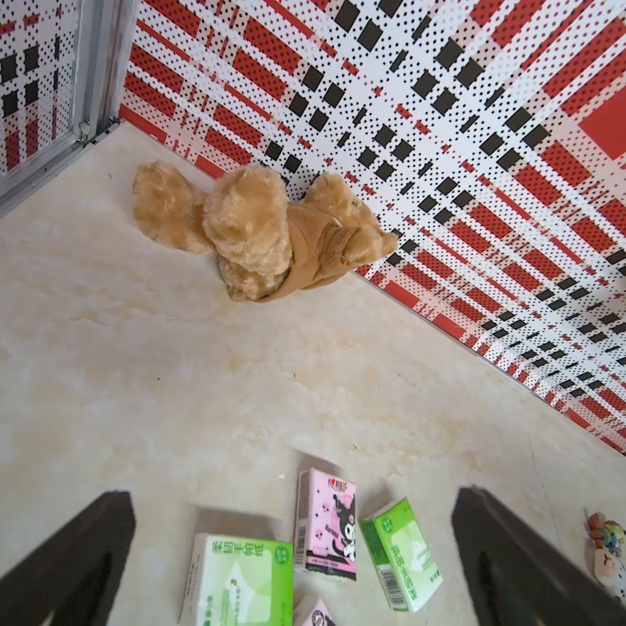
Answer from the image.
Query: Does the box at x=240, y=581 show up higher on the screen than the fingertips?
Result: no
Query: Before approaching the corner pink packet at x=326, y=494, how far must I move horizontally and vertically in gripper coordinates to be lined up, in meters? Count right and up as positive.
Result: [+0.032, -0.193]
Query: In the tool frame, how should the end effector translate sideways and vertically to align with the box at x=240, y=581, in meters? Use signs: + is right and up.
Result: [-0.036, -0.185]
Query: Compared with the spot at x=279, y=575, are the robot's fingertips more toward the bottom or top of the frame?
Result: top
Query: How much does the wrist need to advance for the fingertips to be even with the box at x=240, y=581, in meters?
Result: 0.077
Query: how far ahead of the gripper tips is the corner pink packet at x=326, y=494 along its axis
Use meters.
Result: 0.148
